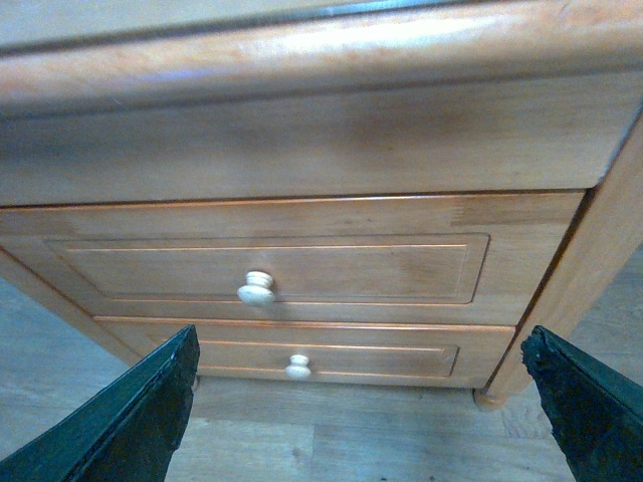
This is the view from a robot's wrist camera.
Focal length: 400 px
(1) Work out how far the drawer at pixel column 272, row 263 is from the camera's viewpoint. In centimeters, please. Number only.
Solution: 26.0
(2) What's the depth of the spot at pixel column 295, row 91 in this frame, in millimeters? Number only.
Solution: 150
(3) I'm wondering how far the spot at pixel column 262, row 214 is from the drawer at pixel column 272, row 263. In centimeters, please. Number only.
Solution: 4.9
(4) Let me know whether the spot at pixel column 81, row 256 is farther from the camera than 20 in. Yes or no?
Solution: No.
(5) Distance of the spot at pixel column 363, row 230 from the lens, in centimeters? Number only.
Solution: 22.3
